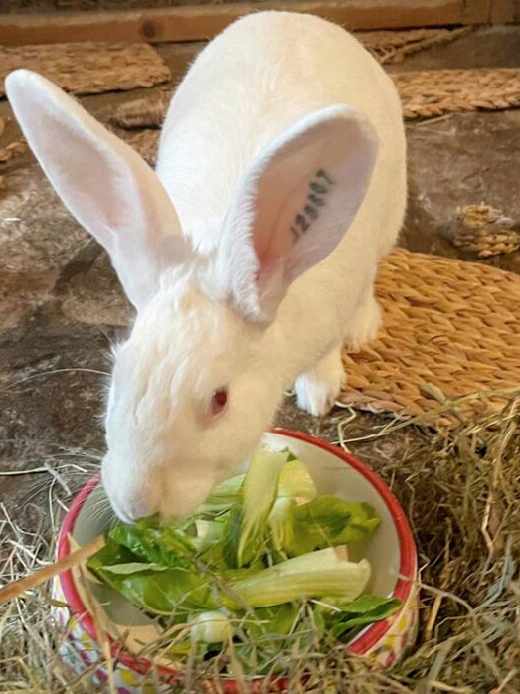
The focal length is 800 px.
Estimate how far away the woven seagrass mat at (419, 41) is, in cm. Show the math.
Edge pixels: (356, 36), (471, 30)
Actual size ≈ 19.2 cm
Size in pixels = √((471 - 356)² + (36 - 30)²) = 115 px
Depth = focal length · actual size / size in pixels = 800 · 19.2 / 115 = 133.6 cm
